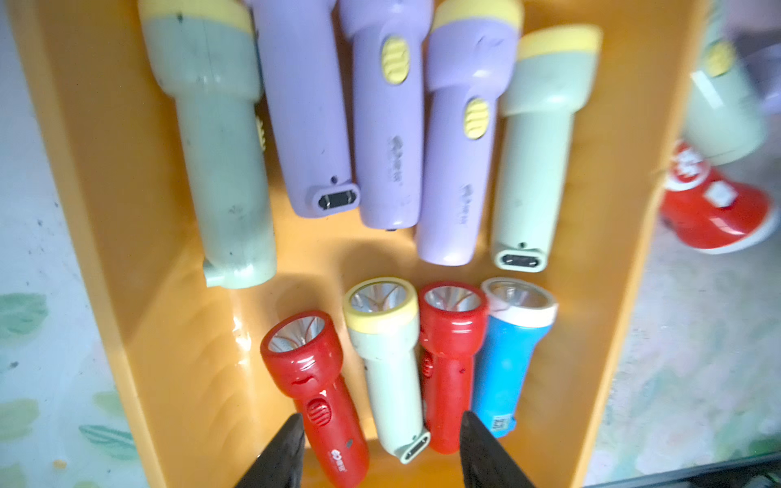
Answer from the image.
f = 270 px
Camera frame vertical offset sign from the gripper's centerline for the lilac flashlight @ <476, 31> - Up
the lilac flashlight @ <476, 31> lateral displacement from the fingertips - Right by 4.3 cm
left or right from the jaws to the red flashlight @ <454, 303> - Right
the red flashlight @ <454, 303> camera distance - 17.2 cm
